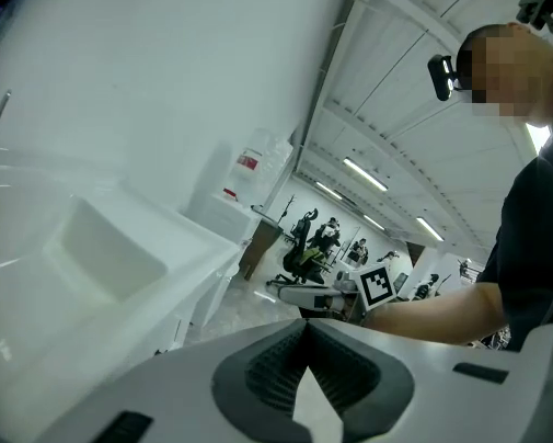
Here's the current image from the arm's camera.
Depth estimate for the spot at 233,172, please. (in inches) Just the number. 37.4
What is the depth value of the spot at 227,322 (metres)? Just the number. 1.202
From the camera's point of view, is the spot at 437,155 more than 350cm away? No
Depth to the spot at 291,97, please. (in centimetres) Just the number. 162.1
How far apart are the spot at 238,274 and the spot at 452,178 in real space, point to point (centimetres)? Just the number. 373.6
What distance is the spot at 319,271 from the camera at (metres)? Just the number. 2.012
